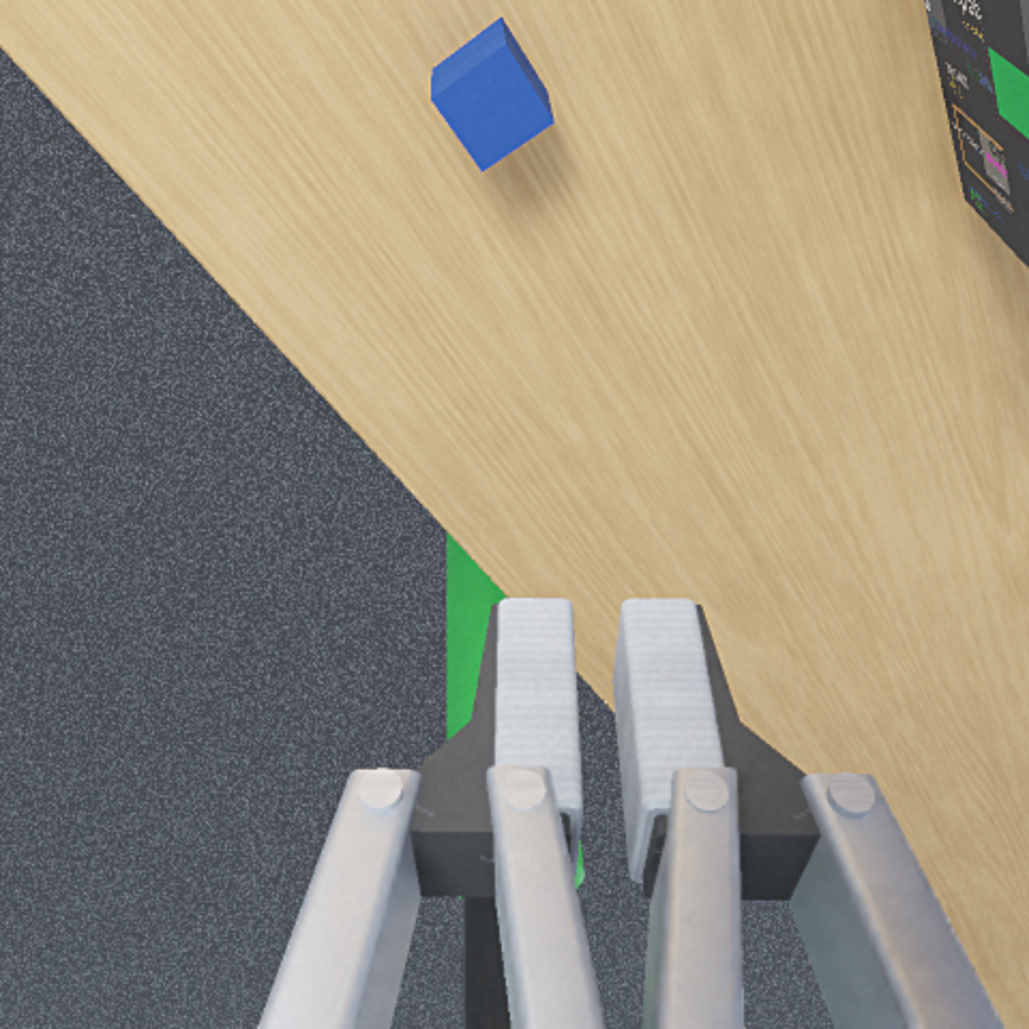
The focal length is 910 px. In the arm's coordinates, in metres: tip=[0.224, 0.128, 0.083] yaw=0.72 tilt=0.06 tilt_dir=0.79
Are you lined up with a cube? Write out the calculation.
Cube: pixel (491, 95)
Where the gripper would land: (518, 125)
Error right in the picture: about -0.007 m
Error up in the picture: about 0.009 m
Picture right, in the arm's axes = (cos(yaw), sin(yaw)) = (cos(0.72), sin(0.72)) = (0.752, 0.659)
Picture up, in the arm's axes = (-sin(yaw), cos(yaw)) = (-0.659, 0.752)
Move = error right * picture right + error up * picture up = -0.007 * (0.752, 0.659) + 0.009 * (-0.659, 0.752) = (-0.011, 0.002) m
New position = tip + move = (0.224, 0.128) + (-0.011, 0.002) = (0.213, 0.130) m
Length of the move = sqrt((-0.011)^2 + 0.002^2) = 0.011 m
Lined up (within 0.02 m)? 0.011 < 0.02, so yes
